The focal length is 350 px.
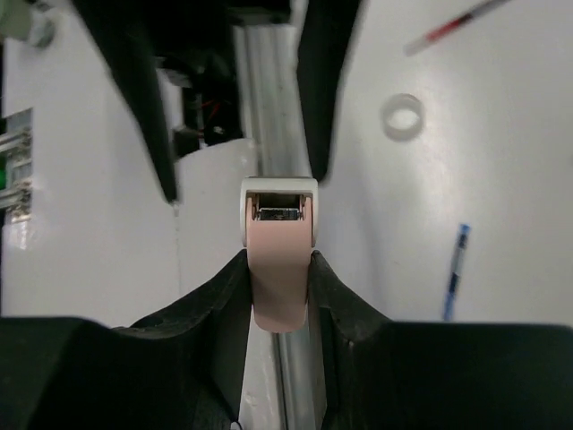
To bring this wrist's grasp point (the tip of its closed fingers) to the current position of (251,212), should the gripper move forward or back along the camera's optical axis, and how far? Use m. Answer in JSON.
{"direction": "back", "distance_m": 0.019}

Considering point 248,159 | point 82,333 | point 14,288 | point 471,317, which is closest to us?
point 82,333

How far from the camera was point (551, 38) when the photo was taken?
0.394m

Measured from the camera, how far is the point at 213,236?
0.524 meters

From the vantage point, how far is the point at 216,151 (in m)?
0.538

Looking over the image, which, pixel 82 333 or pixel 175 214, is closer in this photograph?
pixel 82 333

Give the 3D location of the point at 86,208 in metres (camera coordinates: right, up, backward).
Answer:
(-0.381, 0.008, -0.638)

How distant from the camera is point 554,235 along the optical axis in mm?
371

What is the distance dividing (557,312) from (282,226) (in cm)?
37.8

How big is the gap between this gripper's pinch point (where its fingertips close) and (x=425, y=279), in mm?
316

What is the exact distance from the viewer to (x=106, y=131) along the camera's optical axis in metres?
0.641

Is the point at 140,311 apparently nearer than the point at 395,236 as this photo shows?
No

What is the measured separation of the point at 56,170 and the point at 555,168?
80.7 centimetres

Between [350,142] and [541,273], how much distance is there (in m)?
0.265

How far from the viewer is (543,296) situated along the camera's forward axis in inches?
14.51

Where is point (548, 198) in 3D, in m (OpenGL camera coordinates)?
(0.276, 0.015, -0.377)

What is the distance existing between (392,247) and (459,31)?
280mm

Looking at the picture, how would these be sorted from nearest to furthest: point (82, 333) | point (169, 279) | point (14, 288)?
point (82, 333)
point (169, 279)
point (14, 288)

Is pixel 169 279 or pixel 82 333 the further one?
pixel 169 279

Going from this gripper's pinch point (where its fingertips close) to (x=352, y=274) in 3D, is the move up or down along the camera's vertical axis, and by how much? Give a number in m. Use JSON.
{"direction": "down", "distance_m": 0.060}

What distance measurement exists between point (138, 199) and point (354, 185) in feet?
1.213

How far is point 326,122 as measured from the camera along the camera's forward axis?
0.461 ft

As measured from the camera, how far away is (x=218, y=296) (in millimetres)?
93

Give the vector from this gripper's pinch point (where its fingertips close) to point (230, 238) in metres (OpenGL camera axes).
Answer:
(-0.087, -0.019, -0.362)

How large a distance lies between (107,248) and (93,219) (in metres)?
0.065

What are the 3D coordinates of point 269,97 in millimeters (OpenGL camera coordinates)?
(-36, 172, -523)

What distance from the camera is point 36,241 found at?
678 mm
